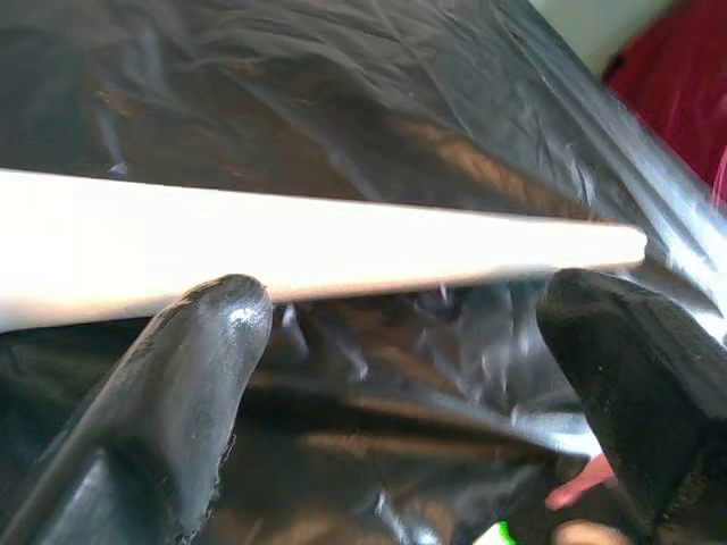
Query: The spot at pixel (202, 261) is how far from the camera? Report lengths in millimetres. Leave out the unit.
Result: 111
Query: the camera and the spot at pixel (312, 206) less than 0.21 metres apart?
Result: Yes.
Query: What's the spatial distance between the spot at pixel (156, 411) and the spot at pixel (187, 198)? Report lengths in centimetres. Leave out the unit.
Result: 6.5
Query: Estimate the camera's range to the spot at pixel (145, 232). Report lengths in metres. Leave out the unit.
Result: 0.103
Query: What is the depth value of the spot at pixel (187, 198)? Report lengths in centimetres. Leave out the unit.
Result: 11.2
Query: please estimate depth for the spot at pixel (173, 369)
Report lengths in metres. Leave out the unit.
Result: 0.065
